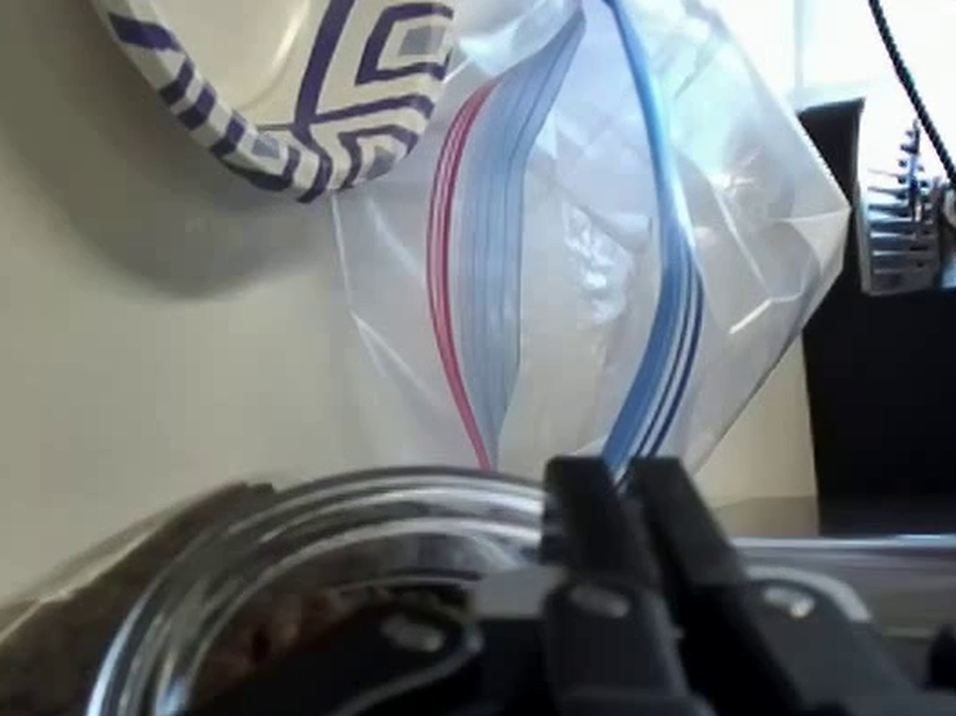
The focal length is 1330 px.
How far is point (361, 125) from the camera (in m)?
0.36
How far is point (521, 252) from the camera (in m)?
0.35
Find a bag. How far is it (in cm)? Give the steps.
Location: (588, 249)
Endpoints: (436, 114), (768, 370)
Span in pixels = √((768 − 436)² + (370 − 114)²) = 419 px
True span ≈ 12.2 cm
Distance = focal length × true span / span in pixels = 1330 × 12.2 / 419 = 38.7 cm
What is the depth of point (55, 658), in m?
0.18
